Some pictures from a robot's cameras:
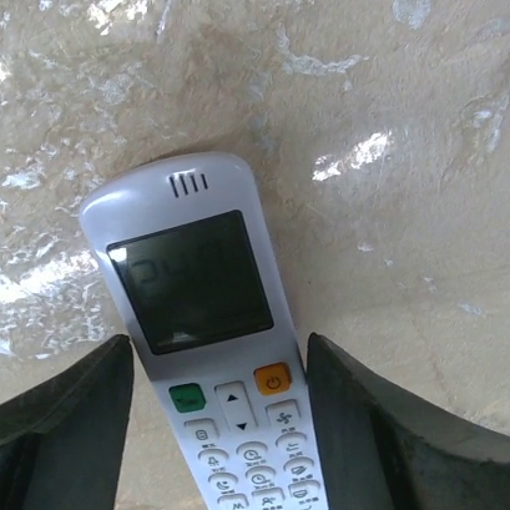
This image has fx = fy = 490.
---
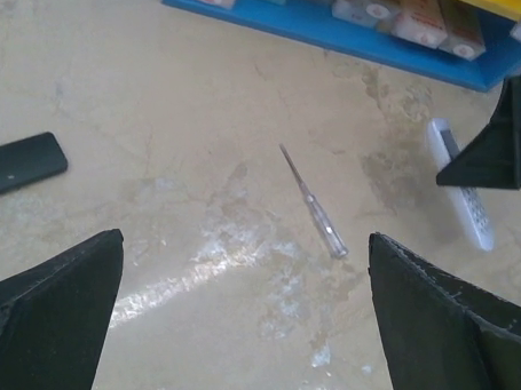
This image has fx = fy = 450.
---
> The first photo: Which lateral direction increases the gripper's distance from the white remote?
right
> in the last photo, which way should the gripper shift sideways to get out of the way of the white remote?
left
